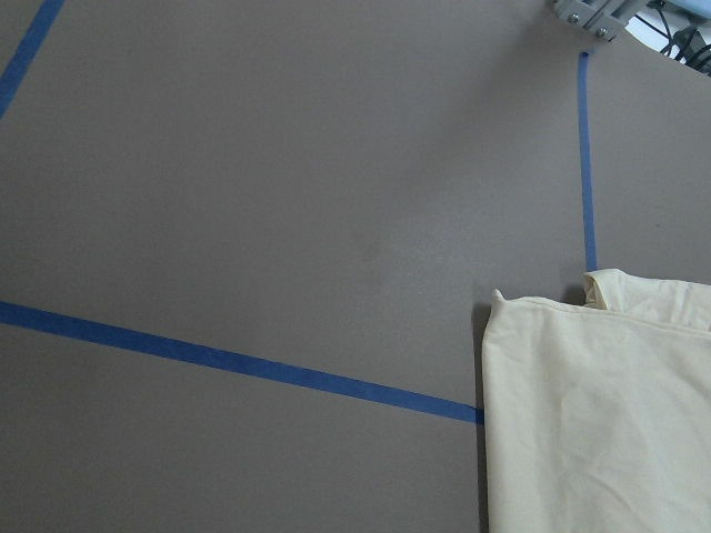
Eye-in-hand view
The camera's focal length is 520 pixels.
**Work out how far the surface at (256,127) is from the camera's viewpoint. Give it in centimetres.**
Roughly 32.4 cm.

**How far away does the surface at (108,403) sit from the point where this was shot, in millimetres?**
It's roughly 245 mm from the lens.

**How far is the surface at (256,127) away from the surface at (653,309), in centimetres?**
It's about 31.1 cm.

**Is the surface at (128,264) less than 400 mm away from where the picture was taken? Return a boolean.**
true

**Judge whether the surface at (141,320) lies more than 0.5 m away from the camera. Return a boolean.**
false

